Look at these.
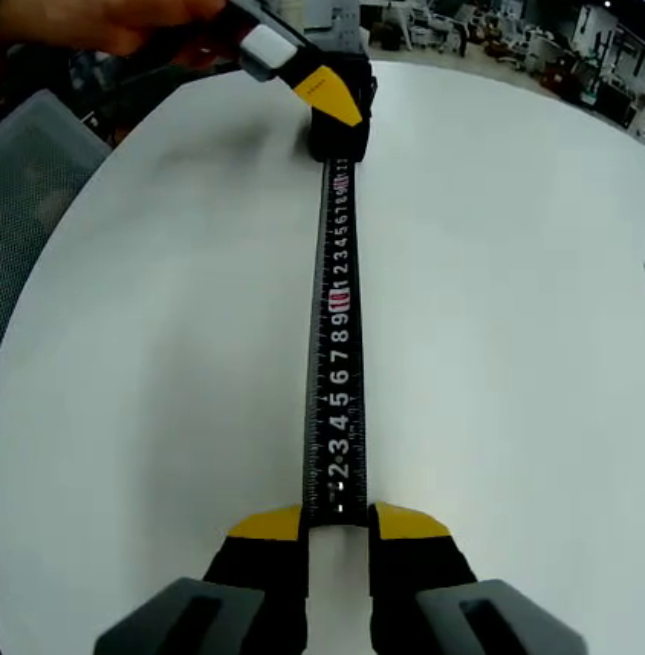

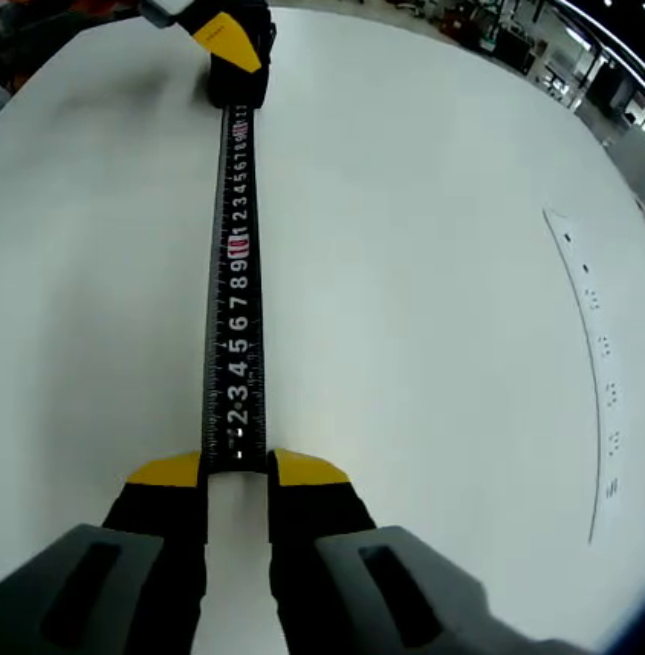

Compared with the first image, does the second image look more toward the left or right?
right
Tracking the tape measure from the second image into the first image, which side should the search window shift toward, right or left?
right
